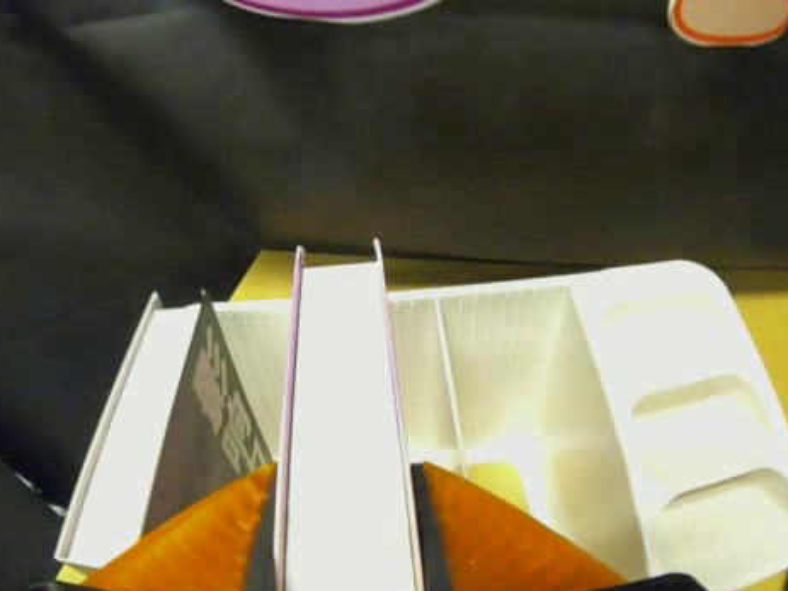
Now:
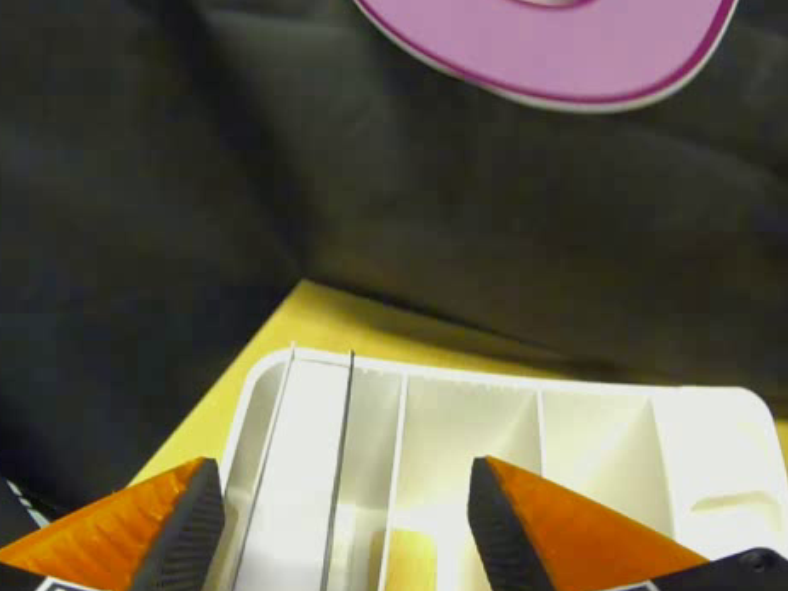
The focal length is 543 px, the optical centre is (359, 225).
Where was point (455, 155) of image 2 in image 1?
[327, 93]
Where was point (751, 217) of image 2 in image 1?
[648, 76]
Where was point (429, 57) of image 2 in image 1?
[263, 8]
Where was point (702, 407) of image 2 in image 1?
[636, 290]
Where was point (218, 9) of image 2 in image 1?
[78, 24]
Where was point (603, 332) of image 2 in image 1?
[552, 232]
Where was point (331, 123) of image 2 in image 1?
[207, 94]
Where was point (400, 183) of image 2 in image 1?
[291, 132]
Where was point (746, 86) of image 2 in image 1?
out of view
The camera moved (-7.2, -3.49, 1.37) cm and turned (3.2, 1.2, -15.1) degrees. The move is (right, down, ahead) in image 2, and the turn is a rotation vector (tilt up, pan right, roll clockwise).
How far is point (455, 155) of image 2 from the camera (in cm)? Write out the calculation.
In image 1: (327, 93)
Lens distortion: too large to triangulate
Depth ≈ 37.1 cm
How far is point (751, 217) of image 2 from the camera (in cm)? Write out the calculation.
In image 1: (648, 76)
Lens distortion: too large to triangulate
Depth ≈ 33.7 cm
